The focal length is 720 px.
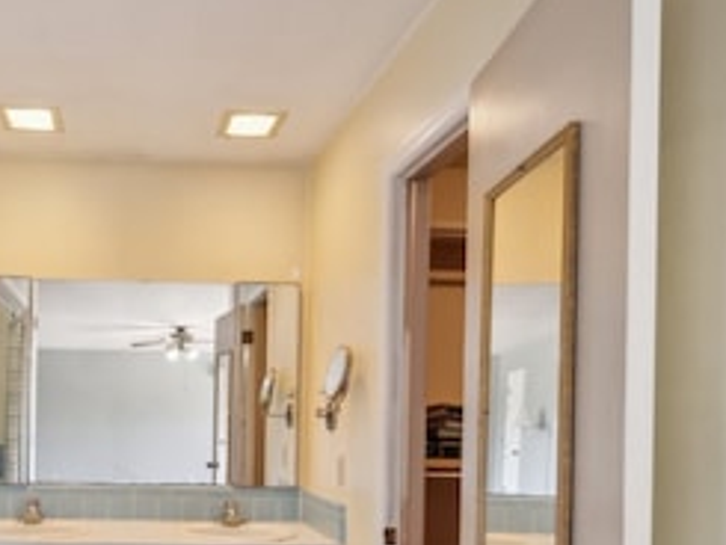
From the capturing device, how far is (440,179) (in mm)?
3455

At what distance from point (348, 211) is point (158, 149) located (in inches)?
35.2

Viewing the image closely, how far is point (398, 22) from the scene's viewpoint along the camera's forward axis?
2.40m

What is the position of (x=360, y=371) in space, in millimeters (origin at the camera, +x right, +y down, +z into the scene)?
(-36, 368, 2655)

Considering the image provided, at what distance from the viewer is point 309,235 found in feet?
11.3

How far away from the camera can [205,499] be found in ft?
10.2

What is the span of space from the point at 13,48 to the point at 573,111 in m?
1.75

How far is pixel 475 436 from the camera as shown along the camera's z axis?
1.61 meters

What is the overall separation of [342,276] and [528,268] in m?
1.50

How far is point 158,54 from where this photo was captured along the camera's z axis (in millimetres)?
2390

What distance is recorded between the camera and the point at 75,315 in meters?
3.07

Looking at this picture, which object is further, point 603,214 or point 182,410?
point 182,410

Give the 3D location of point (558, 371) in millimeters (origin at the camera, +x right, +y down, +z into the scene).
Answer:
(298, 178, 1316)

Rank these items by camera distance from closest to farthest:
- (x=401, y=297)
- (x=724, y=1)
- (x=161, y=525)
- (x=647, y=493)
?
(x=647, y=493) → (x=724, y=1) → (x=401, y=297) → (x=161, y=525)

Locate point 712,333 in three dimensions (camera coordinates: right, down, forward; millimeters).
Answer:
(462, 105, 1197)

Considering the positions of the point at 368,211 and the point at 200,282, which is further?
the point at 200,282

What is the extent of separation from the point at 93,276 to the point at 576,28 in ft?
7.74

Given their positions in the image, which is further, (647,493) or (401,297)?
(401,297)

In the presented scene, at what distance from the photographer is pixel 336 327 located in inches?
116

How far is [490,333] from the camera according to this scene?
161cm

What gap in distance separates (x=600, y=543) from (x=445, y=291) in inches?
100

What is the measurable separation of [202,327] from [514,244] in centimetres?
202

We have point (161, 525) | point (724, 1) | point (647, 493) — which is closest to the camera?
point (647, 493)
